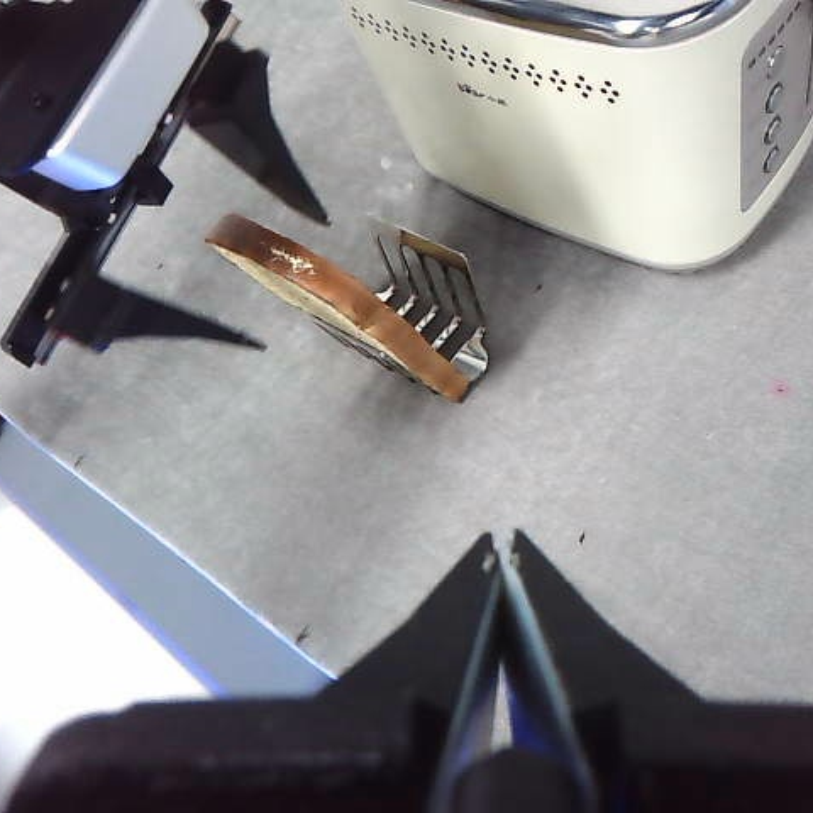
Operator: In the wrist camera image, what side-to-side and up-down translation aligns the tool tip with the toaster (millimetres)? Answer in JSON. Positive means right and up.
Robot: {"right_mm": 61, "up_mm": 63}
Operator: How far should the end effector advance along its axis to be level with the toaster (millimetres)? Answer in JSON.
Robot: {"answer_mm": 267}
